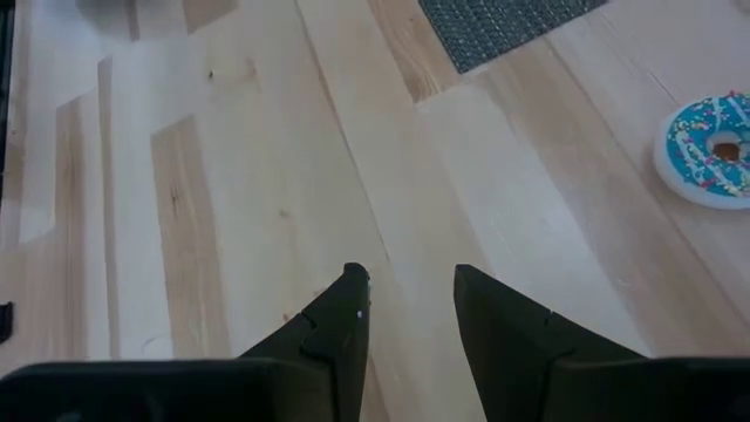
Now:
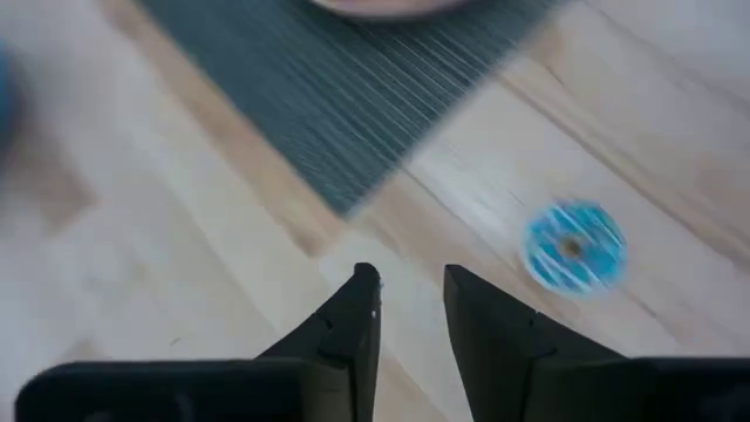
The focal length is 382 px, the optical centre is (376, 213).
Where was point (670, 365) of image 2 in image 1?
on the gripper
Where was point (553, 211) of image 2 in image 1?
[715, 101]
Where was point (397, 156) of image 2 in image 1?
[540, 21]
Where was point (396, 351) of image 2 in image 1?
[469, 204]
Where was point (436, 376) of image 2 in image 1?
[502, 240]
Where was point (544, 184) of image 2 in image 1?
[709, 83]
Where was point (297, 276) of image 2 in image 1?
[393, 109]
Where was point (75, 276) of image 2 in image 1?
[197, 64]
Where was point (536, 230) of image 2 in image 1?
[684, 112]
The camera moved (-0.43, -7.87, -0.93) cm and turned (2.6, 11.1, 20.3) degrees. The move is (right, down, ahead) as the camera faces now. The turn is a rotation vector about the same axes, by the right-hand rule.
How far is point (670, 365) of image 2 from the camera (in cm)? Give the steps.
Match in image 1: it moves with the camera, so can't triangulate
Estimated depth ≈ 3.5 cm
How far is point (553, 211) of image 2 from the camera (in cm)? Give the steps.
Match in image 1: (715, 101)
Lens distortion: small
With the camera's turn undone = (715, 101) rotated by (-2.6, -11.1, -20.3) degrees = (552, 48)
Parallax in y = 48 - 211 = -163 px
Pixels from centre = 48 - 213 = -165 px
Depth = (focal length * move down - pixels from centre * move ahead) / parallax = (382 * (-7.87) - (-165) * (-0.93)) / (-163) = (-3006.34 - 153.45) / (-163) = -3159.79 / (-163) = 19.4 cm
